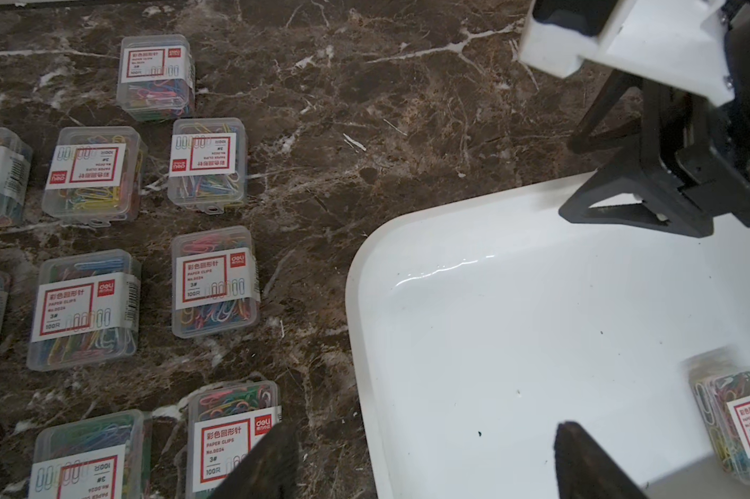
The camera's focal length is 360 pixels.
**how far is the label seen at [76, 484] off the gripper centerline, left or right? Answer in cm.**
19.6 cm left.

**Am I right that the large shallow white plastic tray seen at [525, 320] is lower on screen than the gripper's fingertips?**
No.

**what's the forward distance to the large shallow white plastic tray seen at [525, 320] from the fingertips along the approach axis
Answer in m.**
0.168 m.

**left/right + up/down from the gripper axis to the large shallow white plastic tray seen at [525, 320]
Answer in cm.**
8.2 cm right; 9.5 cm down.

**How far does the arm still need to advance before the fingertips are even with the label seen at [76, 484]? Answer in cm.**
5.9 cm.

